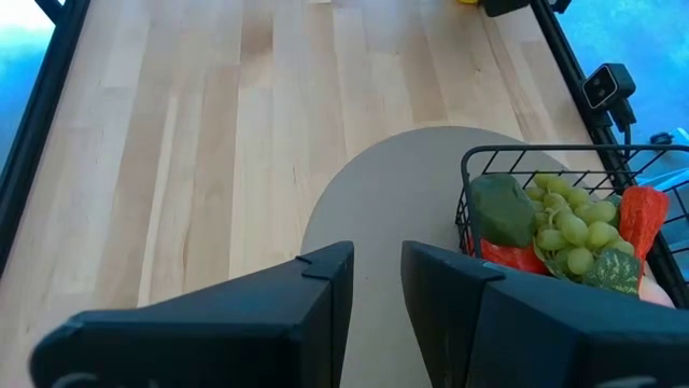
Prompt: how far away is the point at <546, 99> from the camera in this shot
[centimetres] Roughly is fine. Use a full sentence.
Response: Measured from the camera, the point at <546, 99> is 49 cm away.

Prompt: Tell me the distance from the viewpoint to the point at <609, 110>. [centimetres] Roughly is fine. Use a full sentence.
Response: As far as I can tell, the point at <609, 110> is 45 cm from the camera.

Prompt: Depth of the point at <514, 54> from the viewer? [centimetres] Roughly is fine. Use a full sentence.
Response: From the lens, the point at <514, 54> is about 53 cm away.

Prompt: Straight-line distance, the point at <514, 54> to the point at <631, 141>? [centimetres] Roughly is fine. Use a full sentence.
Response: The real-world distance between the point at <514, 54> and the point at <631, 141> is approximately 20 cm.

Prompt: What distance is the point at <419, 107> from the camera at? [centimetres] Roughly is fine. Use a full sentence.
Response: From the lens, the point at <419, 107> is about 48 cm away.

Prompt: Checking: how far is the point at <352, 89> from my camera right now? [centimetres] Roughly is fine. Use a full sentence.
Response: Measured from the camera, the point at <352, 89> is 49 cm away.

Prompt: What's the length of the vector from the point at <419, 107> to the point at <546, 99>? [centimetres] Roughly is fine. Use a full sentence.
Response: The estimated distance from the point at <546, 99> to the point at <419, 107> is 19 cm.

